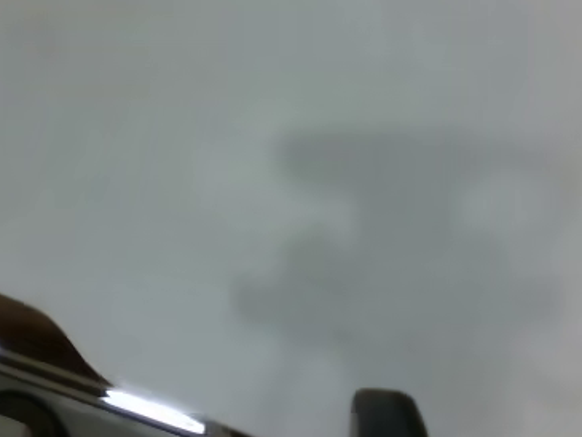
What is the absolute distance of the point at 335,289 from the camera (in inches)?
20.73

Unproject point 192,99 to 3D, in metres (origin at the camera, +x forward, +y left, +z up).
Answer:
(0.519, 0.053, 0.064)

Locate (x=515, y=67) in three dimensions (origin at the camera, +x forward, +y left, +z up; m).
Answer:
(0.522, -0.118, 0.080)

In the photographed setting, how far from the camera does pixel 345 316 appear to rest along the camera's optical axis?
52.8 cm

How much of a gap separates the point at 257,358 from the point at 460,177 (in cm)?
14.5

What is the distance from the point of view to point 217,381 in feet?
1.732

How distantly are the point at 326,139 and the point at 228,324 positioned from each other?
113 millimetres

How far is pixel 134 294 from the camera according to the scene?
1.721ft

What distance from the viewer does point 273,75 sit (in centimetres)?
52.0

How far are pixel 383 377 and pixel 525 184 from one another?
12.7 centimetres

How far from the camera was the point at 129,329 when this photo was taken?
1.724 ft

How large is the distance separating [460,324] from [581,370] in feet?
0.220

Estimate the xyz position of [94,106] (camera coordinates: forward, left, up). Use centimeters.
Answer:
(51.9, 10.6, 6.1)

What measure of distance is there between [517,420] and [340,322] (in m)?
0.106

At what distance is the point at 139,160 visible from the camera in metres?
0.521

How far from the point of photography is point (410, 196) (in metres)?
0.525

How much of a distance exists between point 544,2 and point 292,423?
0.260 metres

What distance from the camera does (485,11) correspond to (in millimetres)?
520
